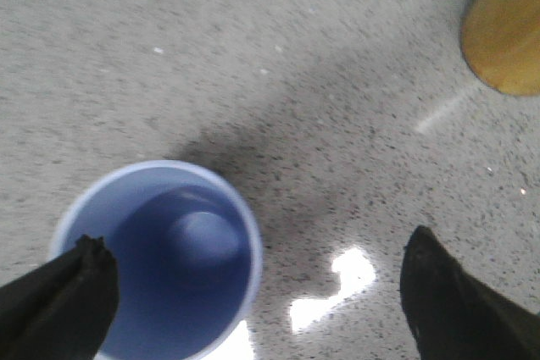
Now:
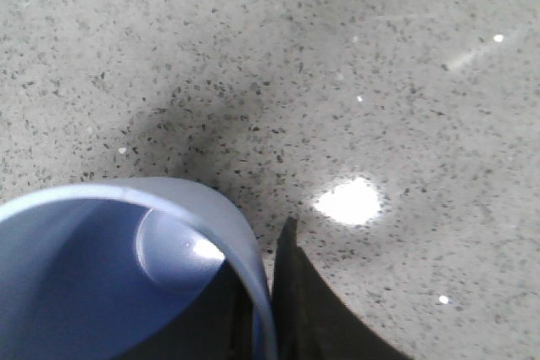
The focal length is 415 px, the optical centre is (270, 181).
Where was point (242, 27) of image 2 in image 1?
[266, 82]
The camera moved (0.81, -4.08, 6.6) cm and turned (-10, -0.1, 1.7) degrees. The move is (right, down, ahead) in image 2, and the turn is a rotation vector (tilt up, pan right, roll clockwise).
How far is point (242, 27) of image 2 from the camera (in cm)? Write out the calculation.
Match in image 1: (266, 82)
Lens distortion: small
With the camera's turn undone = (266, 82) rotated by (10, 0.1, -1.7) degrees = (262, 1)
Shift in y = 1 - 27 = -26 px
Pixels from centre = 1 - 181 = -180 px
Depth = (focal length * move down - pixels from centre * move ahead) / shift = (415 * (-4.08) - (-180) * 6.6) / (-26) = (-1693.2 - (-1188)) / (-26) = -505.2 / (-26) = 19.4 cm
